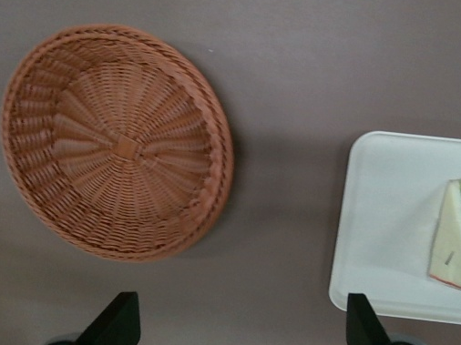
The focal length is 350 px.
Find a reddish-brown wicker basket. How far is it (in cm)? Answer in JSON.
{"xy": [118, 152], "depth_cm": 47.3}
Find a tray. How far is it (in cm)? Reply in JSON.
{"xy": [398, 174], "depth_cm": 46.1}
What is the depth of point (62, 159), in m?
0.48
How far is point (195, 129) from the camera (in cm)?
45.3
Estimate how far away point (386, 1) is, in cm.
40.6
